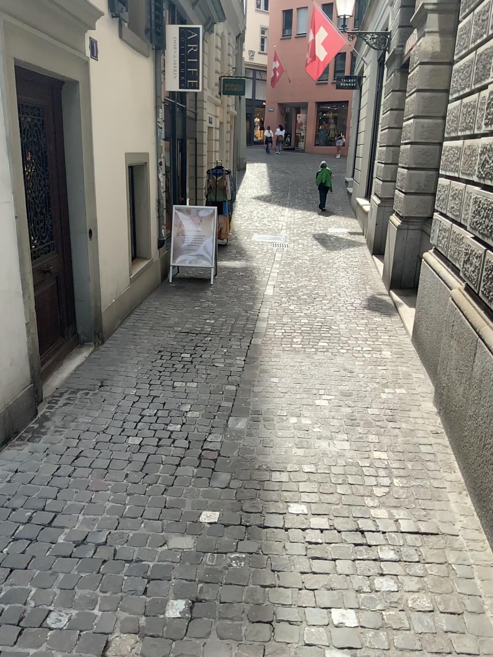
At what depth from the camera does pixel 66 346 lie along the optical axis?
15.6 feet

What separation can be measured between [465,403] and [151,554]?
6.64ft

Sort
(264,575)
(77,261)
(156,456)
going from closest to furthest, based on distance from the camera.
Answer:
(264,575), (156,456), (77,261)

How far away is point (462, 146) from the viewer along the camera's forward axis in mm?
3957

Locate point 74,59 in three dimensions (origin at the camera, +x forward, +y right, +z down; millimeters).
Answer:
(4125, -1292, -1982)

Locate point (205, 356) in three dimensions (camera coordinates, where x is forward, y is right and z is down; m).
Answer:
(4.93, -0.36, 0.32)

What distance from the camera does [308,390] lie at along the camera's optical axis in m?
4.27

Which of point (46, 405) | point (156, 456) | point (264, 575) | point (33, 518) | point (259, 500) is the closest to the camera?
point (264, 575)

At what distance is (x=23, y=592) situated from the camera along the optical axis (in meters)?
2.14

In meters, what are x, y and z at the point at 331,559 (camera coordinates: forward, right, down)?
(2.41, 0.38, 1.05)

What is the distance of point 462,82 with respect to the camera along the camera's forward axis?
4117mm

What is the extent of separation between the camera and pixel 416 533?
262cm

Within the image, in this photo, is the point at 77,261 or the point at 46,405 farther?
the point at 77,261

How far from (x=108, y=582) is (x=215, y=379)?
233cm

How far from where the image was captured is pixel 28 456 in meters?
3.15

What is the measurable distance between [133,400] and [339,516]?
1841 millimetres

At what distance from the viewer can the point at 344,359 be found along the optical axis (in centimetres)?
488

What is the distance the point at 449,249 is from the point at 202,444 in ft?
7.75

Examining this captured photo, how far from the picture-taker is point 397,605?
215cm

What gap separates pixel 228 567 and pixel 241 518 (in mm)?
365

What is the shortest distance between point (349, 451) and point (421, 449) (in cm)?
46

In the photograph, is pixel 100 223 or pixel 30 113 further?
pixel 100 223

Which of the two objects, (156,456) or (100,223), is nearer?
(156,456)
